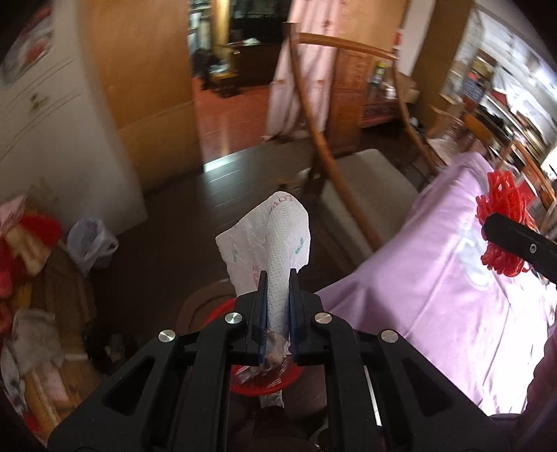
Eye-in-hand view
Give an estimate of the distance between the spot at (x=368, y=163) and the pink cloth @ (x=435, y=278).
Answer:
0.641 metres.
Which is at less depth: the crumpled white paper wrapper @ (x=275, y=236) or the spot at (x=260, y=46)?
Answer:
The crumpled white paper wrapper @ (x=275, y=236).
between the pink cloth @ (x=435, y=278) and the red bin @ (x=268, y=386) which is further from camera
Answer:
The red bin.
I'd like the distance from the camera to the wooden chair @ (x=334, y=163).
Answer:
0.507 metres.
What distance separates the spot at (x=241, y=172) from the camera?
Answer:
1.440 metres.
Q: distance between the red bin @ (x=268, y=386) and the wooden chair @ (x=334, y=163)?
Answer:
0.522 metres.
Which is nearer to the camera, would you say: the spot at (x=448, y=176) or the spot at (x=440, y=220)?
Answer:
The spot at (x=440, y=220).
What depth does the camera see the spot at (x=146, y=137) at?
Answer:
1.065 metres.
